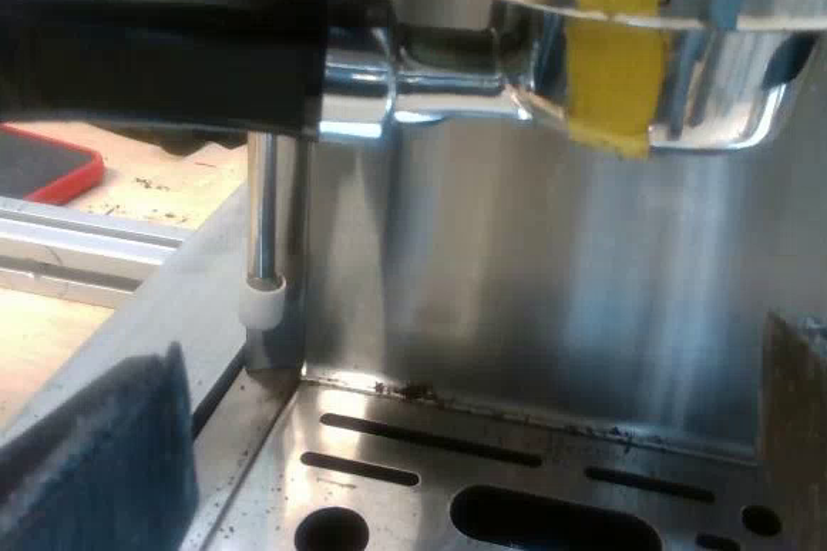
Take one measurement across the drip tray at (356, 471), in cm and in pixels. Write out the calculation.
Physical size ≈ 14.3 cm
Opposite edges: (251, 467), (753, 467)
Size in the image = 753 − 251 = 502 px
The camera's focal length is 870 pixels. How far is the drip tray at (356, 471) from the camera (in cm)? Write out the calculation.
Depth = focal length × physical size / size in the image = 870 × 14.3 / 502 = 24.8 cm
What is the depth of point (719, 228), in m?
0.237
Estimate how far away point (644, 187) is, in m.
0.236
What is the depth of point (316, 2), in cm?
17.1
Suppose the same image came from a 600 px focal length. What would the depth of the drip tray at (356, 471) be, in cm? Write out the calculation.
Depth = focal length × physical size / size in the image = 600 × 14.3 / 502 = 17.1 cm
